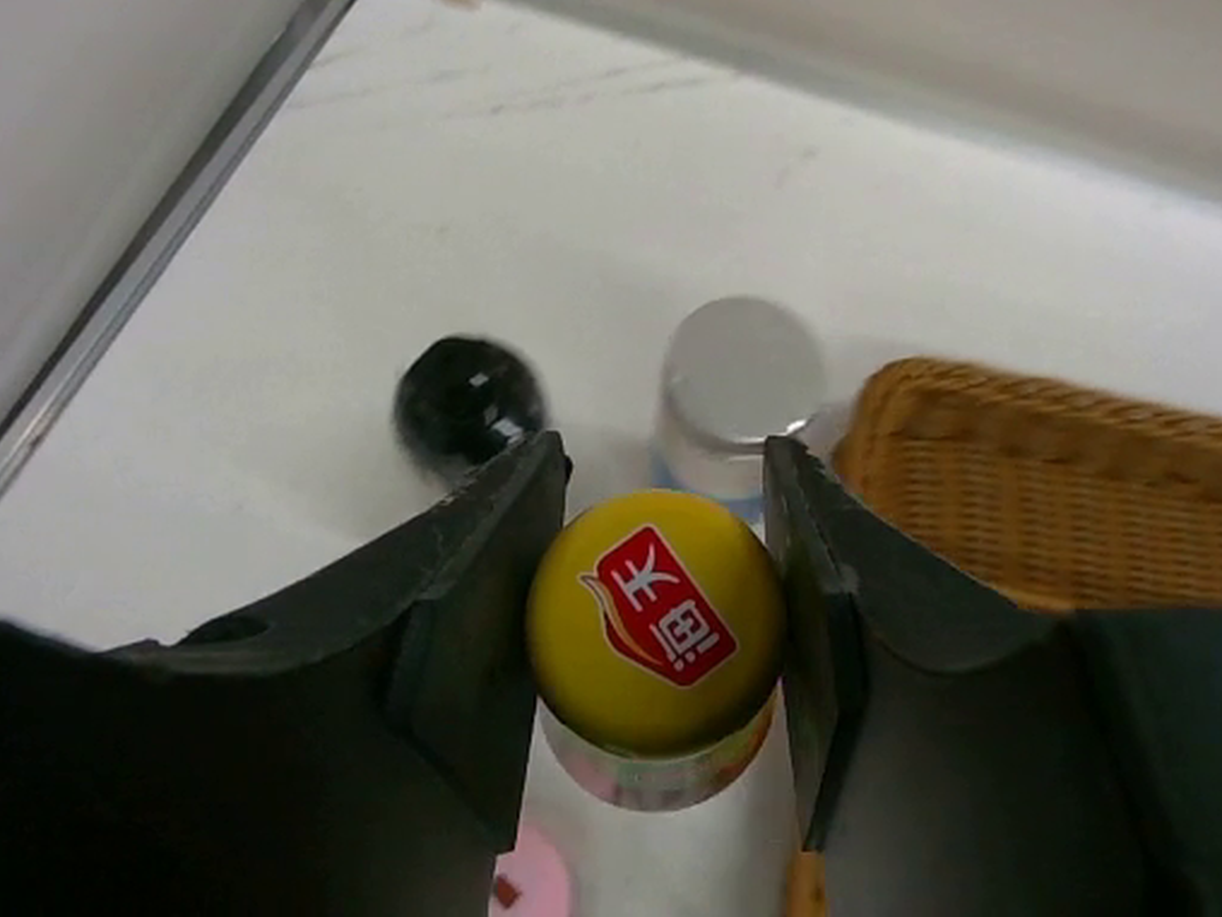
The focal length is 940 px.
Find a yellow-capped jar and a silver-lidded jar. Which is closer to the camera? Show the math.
Yellow-capped jar: pixel (653, 602), depth ≈ 10.7 cm
Silver-lidded jar: pixel (744, 381), depth ≈ 32.8 cm
Comparison: 10.7 < 32.8
Closer: yellow-capped jar
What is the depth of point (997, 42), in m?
0.552
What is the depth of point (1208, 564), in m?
0.461
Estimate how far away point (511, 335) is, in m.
0.494
